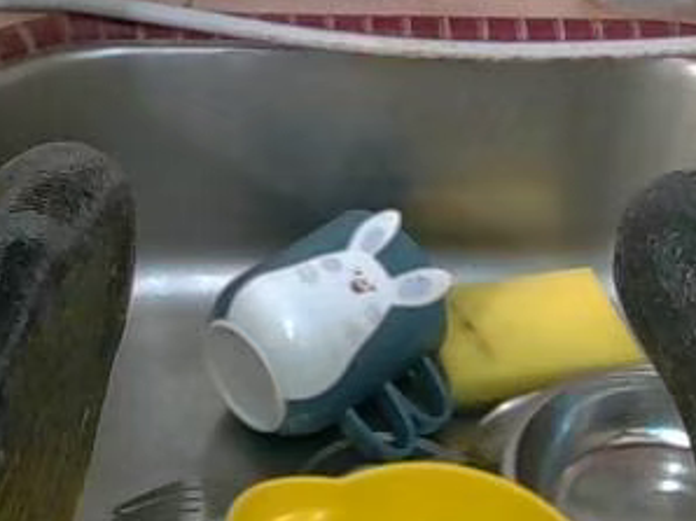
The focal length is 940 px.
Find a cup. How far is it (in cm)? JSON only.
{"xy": [325, 337], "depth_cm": 40.4}
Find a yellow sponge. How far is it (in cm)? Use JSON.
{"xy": [524, 332], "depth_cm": 46.0}
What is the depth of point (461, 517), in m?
0.332
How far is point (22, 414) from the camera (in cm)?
6.7
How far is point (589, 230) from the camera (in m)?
0.504
